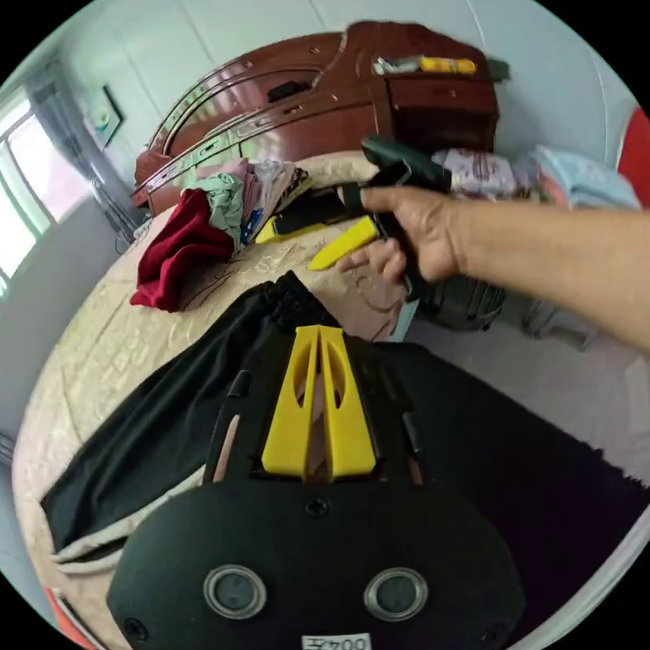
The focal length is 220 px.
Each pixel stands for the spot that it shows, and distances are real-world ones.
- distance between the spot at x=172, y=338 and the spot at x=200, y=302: 10.9 cm.
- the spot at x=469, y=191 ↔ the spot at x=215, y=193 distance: 71.5 cm.
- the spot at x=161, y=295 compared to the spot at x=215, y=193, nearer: The spot at x=161, y=295.
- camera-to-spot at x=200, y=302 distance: 47.7 cm.
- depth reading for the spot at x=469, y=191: 47.9 cm.
